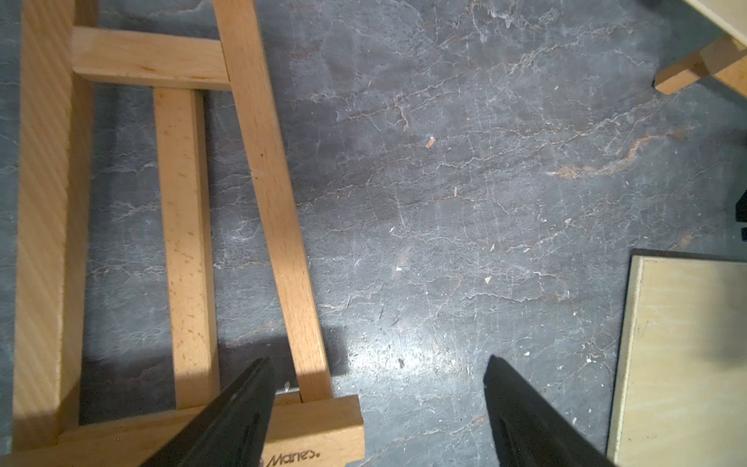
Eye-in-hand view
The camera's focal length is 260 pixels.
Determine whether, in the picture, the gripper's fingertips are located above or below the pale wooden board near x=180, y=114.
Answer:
below
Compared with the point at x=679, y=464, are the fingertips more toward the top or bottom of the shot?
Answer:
top
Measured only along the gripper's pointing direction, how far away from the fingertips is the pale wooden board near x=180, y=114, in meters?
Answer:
0.09 meters
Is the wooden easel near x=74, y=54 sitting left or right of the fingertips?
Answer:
left
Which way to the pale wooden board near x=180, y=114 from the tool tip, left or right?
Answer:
left
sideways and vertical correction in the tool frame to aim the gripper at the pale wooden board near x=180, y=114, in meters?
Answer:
left 0.10 meters; up 0.08 meters
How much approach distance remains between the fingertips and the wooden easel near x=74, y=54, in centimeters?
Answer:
7 centimeters
